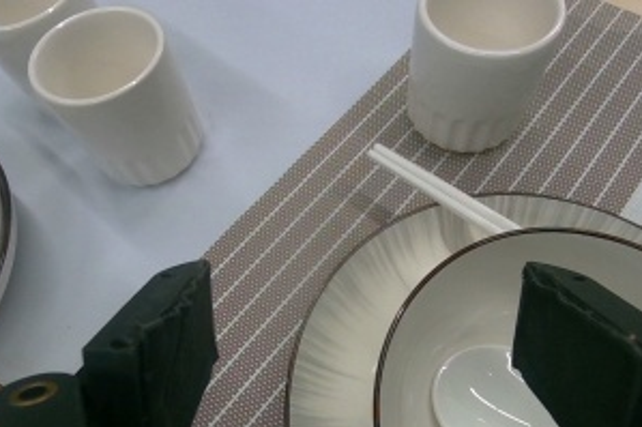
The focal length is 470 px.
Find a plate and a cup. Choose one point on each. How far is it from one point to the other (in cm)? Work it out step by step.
Plate: at (340, 355), depth ≈ 19.6 cm
Cup: at (484, 65), depth ≈ 19.5 cm
Gap in the image plane ≈ 13.6 cm
Depth gap = 19.6 − 19.5 = 0.1 cm
Straight-line distance = √(gap in the image plane² + depth gap²) = √(13.6² + 0.1²) = 13.6 cm
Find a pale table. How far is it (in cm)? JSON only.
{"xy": [297, 65], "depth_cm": 29.1}
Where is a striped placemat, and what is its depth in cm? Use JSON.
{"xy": [316, 247], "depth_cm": 23.6}
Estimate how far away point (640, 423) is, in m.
0.067
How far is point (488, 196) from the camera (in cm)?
20.5
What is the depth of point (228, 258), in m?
0.237
